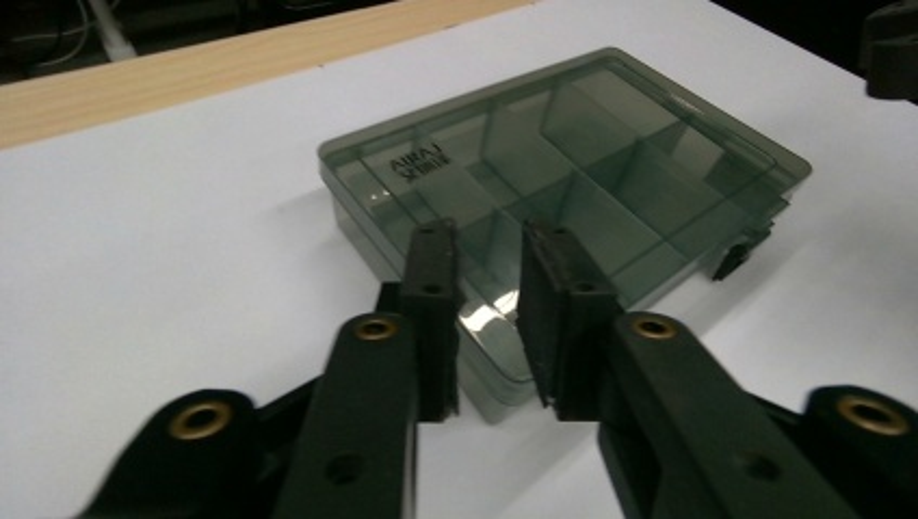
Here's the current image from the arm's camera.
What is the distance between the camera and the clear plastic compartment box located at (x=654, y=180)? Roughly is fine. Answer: 0.24 metres
